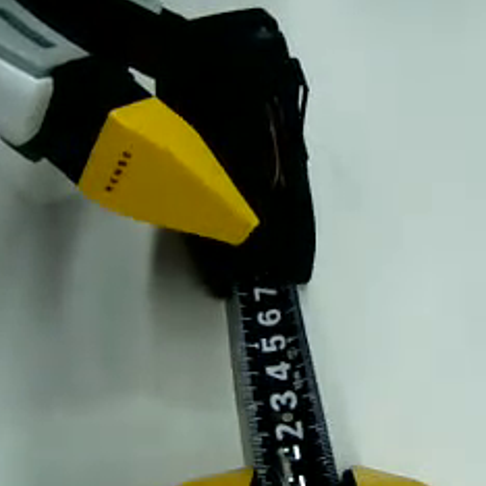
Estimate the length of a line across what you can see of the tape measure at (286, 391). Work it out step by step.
Physical size ≈ 2.4 cm
Endpoints: (240, 402), (317, 385)
Size in pixels = √((317 − 240)² + (402 − 385)²) = 79 px
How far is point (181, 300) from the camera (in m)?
0.17
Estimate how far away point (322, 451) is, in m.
0.12
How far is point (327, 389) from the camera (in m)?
0.14
